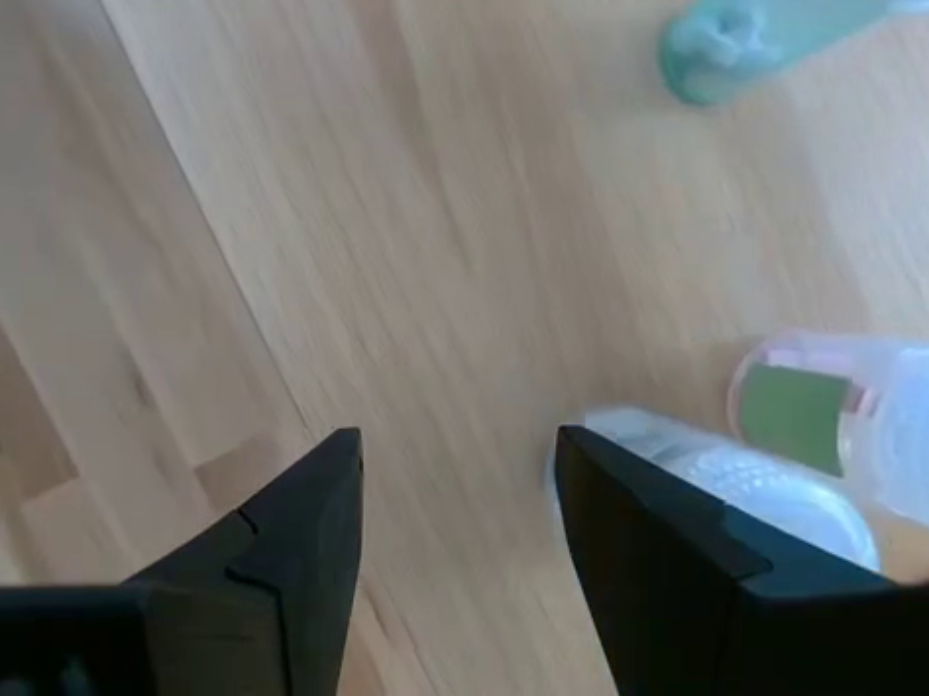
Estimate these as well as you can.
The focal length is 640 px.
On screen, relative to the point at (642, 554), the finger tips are higher.
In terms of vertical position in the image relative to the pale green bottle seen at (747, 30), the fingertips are further down.
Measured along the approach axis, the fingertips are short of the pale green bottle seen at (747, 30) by 4.0 centimeters.
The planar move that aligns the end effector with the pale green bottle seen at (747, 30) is 5.5 centimeters right and 7.0 centimeters up.
